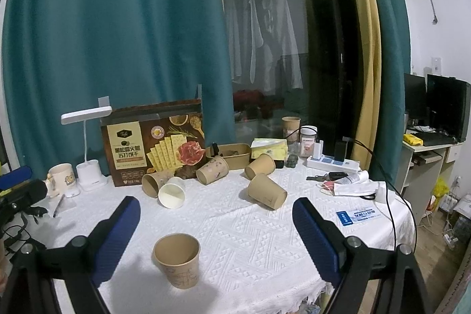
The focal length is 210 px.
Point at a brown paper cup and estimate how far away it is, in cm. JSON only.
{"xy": [263, 188], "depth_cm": 48.1}
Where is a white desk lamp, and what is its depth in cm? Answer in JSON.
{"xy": [91, 178], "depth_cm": 63.4}
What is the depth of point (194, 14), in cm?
59.9
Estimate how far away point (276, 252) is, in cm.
34.8
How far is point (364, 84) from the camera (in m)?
0.813
